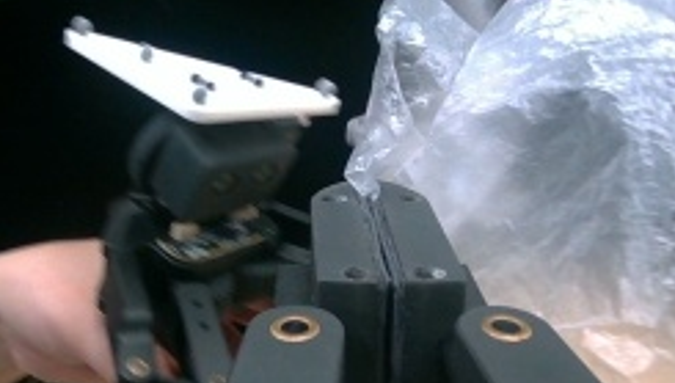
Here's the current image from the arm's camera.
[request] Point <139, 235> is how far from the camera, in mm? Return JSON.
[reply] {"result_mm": 203}
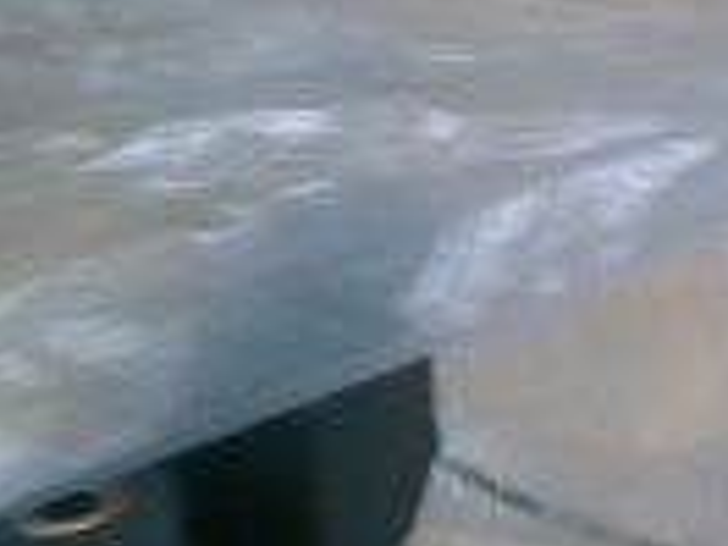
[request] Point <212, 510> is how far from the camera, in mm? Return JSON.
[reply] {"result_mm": 75}
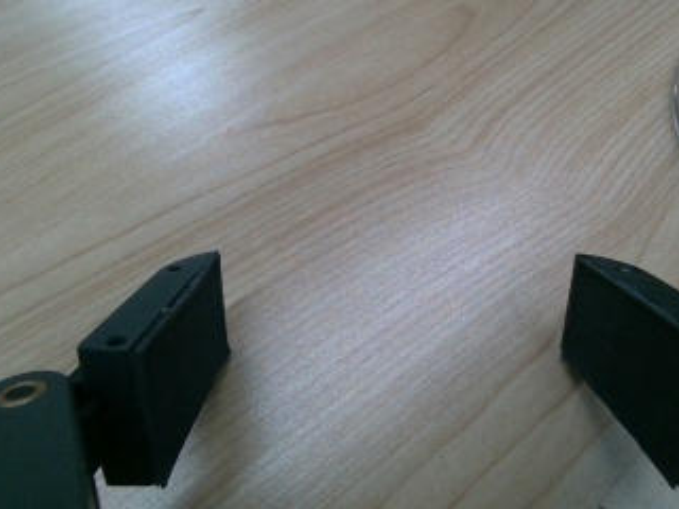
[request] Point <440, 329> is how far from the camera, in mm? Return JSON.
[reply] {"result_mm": 104}
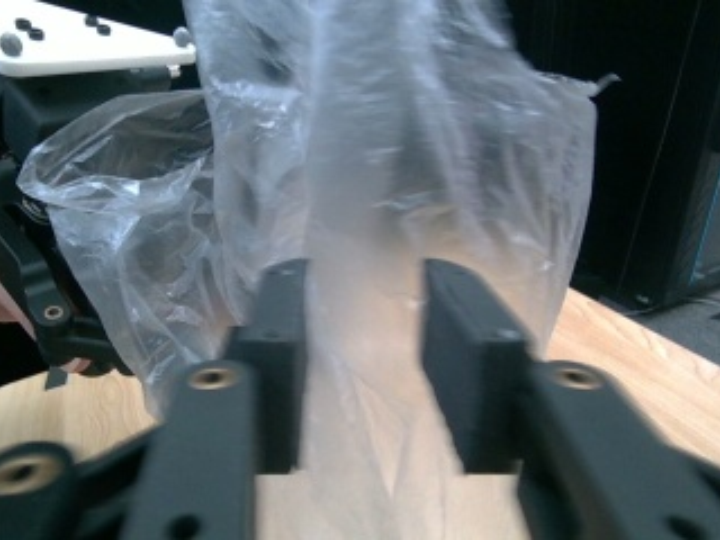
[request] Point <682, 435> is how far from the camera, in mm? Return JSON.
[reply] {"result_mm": 367}
